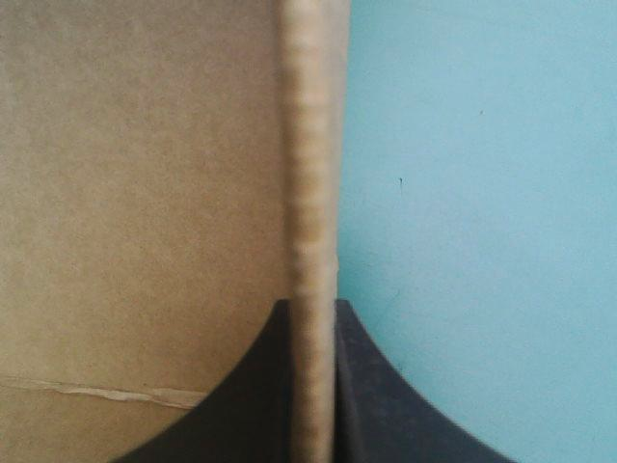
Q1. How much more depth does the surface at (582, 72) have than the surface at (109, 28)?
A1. approximately 213 millimeters

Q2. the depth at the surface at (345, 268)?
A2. approximately 380 millimeters

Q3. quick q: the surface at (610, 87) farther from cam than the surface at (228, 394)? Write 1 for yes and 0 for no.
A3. 1

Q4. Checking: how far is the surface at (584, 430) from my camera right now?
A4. approximately 327 millimeters

